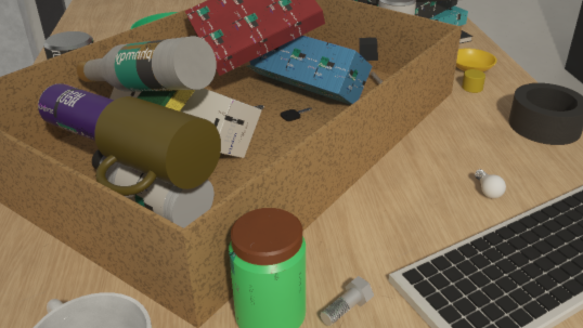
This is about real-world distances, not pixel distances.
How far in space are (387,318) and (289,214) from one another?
0.149m

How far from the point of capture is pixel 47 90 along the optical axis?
71.9 centimetres

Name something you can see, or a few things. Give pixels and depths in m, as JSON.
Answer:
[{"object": "bottle", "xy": [154, 65], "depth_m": 0.651}, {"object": "cylinder", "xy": [474, 80], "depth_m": 0.933}, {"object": "book", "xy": [256, 17], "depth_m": 0.865}]

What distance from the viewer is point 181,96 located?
28.32 inches

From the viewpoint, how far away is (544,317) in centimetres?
53.6

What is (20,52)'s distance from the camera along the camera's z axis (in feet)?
7.987

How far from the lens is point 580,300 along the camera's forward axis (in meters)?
0.552

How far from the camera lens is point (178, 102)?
71.8 centimetres

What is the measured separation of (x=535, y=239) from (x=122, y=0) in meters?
1.085

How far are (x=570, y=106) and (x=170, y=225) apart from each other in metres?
0.650

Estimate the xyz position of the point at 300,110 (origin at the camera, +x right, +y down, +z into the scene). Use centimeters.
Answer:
(1.5, -8.4, 89.0)

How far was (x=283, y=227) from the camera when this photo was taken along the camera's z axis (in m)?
0.505

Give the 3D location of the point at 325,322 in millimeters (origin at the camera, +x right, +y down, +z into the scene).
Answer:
(33, 151, 549)

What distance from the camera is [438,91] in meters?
0.890
